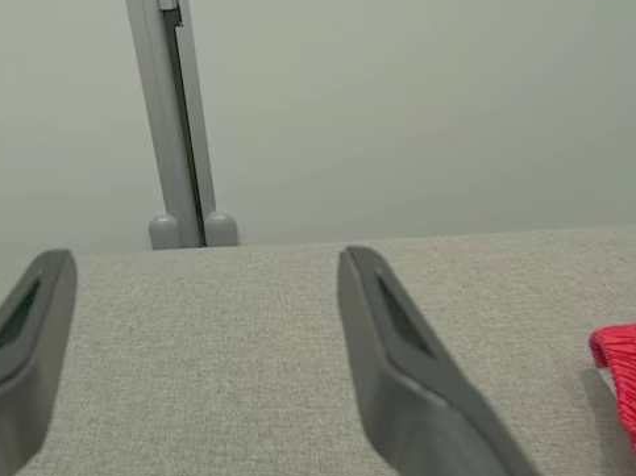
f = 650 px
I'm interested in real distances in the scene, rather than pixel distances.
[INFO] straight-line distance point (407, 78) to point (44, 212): 462 mm
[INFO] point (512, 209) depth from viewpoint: 788 mm
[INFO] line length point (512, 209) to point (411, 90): 186 mm
